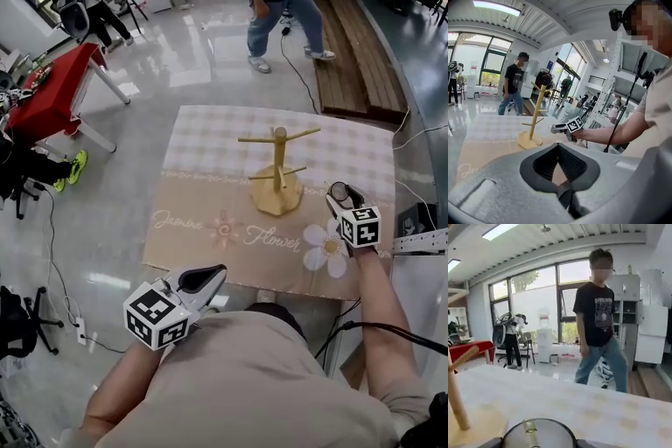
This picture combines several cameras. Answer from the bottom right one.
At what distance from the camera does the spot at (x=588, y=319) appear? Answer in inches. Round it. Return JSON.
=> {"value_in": 49}
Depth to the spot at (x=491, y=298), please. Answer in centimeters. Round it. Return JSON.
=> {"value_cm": 461}
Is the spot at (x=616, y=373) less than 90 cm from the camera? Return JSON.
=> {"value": false}
